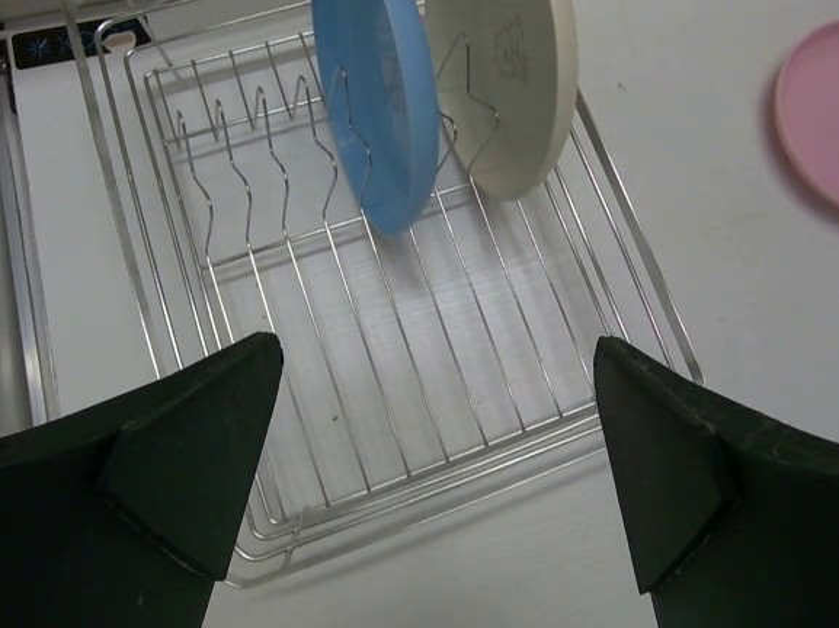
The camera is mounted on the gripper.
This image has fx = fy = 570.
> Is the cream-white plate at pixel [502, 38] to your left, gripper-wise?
No.
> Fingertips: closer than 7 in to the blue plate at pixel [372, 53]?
No.
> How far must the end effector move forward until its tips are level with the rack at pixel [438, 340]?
16.9 cm.
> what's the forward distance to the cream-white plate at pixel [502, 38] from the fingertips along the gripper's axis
27.3 cm.
